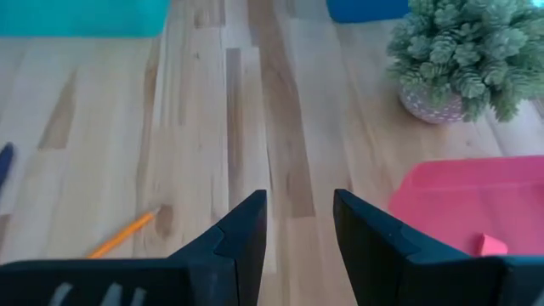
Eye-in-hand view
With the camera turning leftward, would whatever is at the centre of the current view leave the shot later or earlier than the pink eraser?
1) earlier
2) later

2)

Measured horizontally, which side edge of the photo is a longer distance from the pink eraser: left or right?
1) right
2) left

2)

